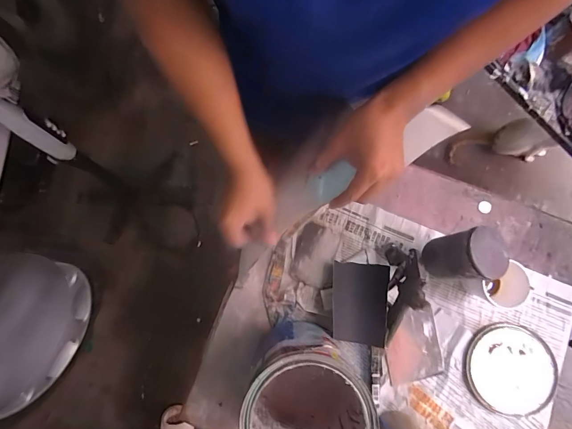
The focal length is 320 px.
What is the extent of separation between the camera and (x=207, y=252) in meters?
1.38

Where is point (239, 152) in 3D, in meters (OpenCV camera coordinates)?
(-0.065, -0.086, 0.450)

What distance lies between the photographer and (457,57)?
0.36 metres

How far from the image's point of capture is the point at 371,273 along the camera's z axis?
0.58 m

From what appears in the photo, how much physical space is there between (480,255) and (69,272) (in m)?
1.29

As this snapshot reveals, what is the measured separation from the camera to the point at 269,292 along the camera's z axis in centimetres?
60.1

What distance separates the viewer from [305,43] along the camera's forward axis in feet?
1.04

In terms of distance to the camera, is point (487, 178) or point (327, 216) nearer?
point (327, 216)

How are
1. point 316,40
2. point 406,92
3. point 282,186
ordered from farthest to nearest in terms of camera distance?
1. point 282,186
2. point 406,92
3. point 316,40

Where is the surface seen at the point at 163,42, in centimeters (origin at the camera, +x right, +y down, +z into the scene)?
(-13.7, -19.2, 35.9)

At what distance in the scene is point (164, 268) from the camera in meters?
1.39

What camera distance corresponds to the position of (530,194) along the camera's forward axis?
1.35 metres

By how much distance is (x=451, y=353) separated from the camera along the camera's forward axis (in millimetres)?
582

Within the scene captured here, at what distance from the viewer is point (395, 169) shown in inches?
15.92

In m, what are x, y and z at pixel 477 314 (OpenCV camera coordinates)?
(0.356, 0.187, 0.597)

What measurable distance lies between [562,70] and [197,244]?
50.56 inches

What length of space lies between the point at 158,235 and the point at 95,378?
1.989ft

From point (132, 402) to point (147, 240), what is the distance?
63.8cm

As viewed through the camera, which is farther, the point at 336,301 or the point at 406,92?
the point at 336,301

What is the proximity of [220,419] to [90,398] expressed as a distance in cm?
97.1

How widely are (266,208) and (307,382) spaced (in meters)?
0.36

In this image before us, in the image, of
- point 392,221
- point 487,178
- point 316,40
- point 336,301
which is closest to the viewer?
point 316,40

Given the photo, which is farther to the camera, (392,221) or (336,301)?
(392,221)
